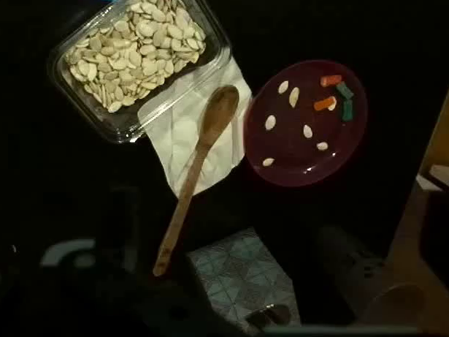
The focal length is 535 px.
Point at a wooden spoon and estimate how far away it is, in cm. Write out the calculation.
Location: (218, 115)
Endpoints: (153, 265), (231, 86)
Apparent span = sqrt((231 - 153)**2 + (265 - 86)**2) = 195 px
True span ~ 28.4 cm
Depth = focal length * true span / apparent span = 535 * 28.4 / 195 = 77.9 cm
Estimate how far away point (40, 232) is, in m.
0.709
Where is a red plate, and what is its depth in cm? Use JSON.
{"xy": [288, 162], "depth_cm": 78.3}
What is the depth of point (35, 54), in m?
0.616
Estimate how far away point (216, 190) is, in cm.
76.3
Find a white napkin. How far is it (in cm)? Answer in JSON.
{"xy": [178, 132], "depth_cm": 70.6}
